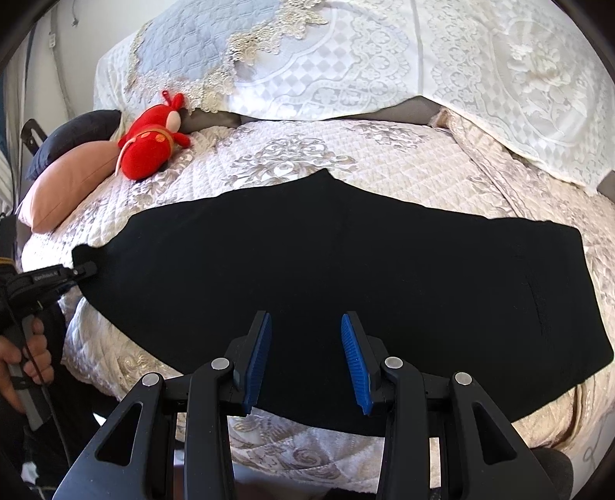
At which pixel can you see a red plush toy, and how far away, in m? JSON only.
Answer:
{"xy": [148, 149], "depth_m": 0.384}

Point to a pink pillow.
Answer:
(71,184)

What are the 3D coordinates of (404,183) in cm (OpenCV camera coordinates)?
(12.1, -8.4, 27.2)

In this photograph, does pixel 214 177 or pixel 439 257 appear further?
pixel 214 177

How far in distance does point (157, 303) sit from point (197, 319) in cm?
5.3

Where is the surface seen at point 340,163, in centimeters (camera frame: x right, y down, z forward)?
(4.7, -12.3, 32.0)

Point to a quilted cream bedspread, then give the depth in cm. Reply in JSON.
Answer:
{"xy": [291, 157], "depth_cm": 35.1}

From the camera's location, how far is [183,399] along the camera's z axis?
6.1 cm

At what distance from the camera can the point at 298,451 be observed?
0.358 ft

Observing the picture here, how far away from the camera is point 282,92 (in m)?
0.47

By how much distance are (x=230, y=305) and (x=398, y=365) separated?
136 mm

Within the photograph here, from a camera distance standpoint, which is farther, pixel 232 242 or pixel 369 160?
pixel 369 160

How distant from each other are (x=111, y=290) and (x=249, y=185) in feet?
0.72

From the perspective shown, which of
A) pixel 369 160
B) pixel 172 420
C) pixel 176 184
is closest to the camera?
pixel 172 420

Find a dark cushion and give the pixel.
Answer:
[82, 130]

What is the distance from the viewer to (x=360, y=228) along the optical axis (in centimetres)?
20.8

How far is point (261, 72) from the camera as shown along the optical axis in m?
0.45

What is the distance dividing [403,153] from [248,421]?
1.258 ft

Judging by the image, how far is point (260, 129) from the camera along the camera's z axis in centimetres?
49.2

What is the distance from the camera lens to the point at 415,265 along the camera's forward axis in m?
0.17

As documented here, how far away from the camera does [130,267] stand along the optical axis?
0.22 m
